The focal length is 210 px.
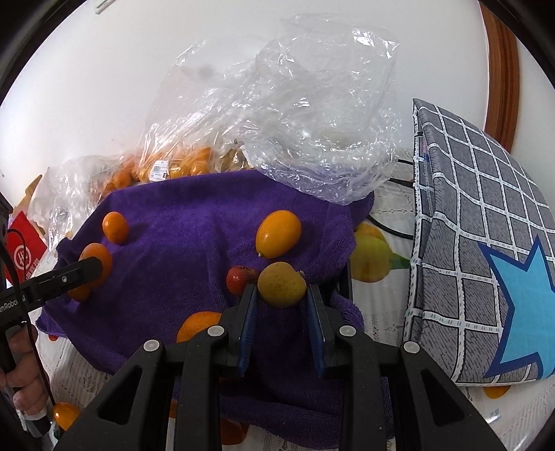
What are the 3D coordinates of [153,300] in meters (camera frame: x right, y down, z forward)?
(-0.110, 0.055, 0.152)

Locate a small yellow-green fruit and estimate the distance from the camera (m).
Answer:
(281, 284), 0.110 m

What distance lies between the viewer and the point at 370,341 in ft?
0.232

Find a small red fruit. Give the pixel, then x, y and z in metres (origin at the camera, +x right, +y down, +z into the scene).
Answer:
(239,279), at (-0.029, 0.029, 0.139)

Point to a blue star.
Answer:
(527, 312)

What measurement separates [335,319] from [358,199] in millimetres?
102

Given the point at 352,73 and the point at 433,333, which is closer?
the point at 433,333

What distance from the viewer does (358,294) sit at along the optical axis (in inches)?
5.78

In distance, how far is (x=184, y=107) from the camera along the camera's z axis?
0.287 meters

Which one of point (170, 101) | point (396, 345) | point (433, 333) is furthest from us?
point (170, 101)

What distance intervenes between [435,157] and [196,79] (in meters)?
0.343

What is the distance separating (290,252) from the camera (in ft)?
0.561

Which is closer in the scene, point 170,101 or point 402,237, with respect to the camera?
point 402,237

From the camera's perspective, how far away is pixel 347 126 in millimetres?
183

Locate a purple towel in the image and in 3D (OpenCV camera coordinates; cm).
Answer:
(194, 226), at (-9.2, -1.1, 21.2)

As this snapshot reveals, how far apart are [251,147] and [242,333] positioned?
218mm

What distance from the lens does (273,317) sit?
5.27 inches

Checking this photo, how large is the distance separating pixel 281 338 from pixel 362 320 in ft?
0.173

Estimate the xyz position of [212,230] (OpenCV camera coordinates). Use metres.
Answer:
(-0.068, -0.006, 0.200)

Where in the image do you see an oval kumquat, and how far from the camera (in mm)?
[278, 233], 160 mm

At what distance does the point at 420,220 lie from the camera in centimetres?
15.2

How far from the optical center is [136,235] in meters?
0.220
